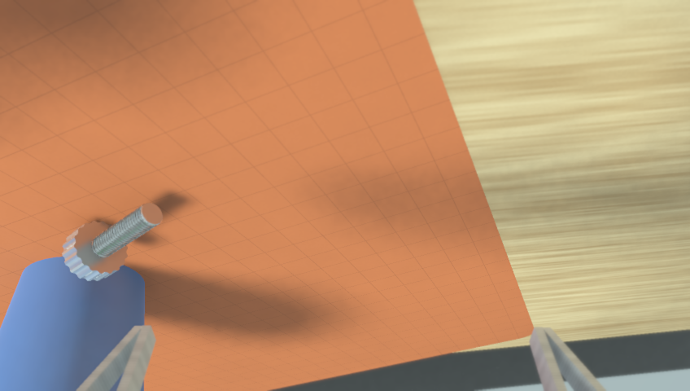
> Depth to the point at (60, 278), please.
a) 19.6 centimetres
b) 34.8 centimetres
a
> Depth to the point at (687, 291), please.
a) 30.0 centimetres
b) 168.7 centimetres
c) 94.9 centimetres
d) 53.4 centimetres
a
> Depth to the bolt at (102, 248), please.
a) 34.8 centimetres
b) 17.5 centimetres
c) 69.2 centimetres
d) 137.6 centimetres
b
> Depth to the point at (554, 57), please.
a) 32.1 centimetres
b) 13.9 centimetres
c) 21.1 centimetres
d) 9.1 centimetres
b
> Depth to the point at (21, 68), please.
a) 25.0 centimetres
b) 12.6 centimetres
b
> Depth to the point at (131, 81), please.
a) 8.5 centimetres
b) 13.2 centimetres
b
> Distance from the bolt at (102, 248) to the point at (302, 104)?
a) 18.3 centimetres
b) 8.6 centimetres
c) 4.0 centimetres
b
